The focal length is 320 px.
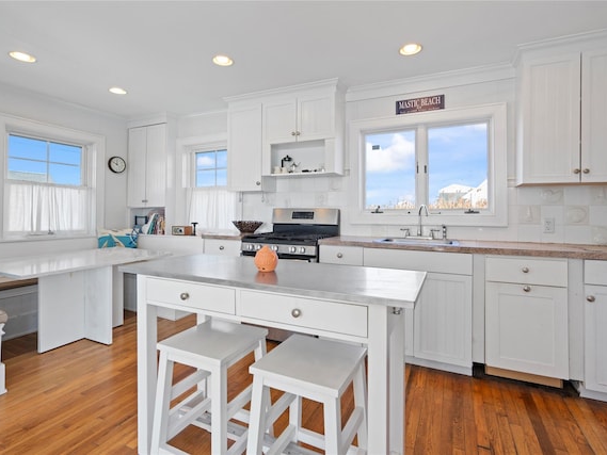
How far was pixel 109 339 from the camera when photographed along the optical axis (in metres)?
2.87

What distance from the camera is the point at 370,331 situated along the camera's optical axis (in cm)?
107

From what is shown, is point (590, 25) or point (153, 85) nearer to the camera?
point (590, 25)

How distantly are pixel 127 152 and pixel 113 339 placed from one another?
8.51 feet

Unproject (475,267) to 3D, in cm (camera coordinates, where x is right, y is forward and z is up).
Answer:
(123, 225, -29)

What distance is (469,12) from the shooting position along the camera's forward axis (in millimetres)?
1986

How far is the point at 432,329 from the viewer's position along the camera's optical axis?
7.84ft

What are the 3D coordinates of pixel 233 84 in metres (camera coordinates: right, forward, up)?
(-0.69, 3.18, 1.41)

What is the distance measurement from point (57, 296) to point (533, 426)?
11.7ft

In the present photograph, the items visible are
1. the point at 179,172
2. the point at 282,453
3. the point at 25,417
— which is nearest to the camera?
the point at 282,453

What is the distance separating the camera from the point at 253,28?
2.22 meters

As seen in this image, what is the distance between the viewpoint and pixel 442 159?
2.96m

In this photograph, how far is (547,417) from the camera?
182 cm

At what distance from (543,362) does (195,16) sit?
3213mm

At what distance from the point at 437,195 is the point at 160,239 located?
3.19 meters

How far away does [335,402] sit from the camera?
3.52 ft

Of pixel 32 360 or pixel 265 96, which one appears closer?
pixel 32 360

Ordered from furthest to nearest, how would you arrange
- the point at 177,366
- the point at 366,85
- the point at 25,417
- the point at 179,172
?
the point at 179,172 → the point at 366,85 → the point at 177,366 → the point at 25,417

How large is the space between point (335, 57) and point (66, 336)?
331 cm

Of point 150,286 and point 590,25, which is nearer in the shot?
point 150,286

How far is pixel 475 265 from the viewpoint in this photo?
88.5 inches

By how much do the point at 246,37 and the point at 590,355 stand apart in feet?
10.3

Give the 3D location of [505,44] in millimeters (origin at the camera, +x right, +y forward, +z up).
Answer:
(1494, 2329, 1358)
